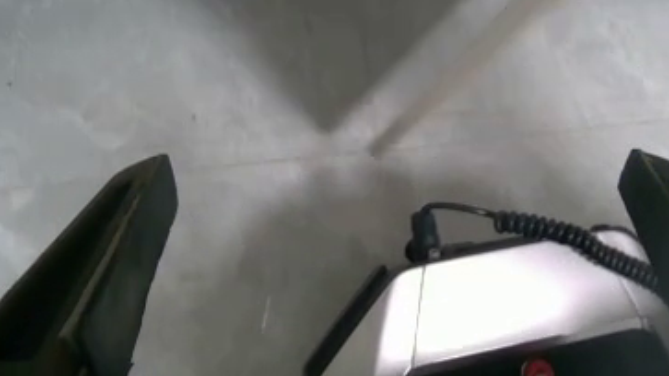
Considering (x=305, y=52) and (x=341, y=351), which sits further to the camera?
(x=305, y=52)

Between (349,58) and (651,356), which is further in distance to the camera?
(349,58)

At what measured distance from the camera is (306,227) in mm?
777

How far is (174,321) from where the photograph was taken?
2.431 ft

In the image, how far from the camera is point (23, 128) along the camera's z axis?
751 millimetres

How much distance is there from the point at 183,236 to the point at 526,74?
51.8 cm

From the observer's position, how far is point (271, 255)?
0.767 metres

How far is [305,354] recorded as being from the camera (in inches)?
29.69

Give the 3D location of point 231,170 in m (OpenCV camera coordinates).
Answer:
(-0.132, -0.022, 0.776)

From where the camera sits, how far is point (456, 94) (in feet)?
2.725

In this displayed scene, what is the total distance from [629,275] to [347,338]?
270mm

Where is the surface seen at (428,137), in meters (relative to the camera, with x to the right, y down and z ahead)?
(0.127, -0.068, 0.816)

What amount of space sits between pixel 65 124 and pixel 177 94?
14.0cm

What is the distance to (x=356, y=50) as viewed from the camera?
0.821 m

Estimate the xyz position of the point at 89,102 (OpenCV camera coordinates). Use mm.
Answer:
(-306, -106, 765)

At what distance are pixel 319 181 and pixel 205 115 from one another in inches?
6.64

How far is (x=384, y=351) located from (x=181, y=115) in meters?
0.421

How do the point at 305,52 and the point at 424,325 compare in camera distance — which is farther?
the point at 305,52

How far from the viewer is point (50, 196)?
0.744 meters

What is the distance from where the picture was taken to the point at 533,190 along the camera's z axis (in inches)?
32.44

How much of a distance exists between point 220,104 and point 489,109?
36.4 cm
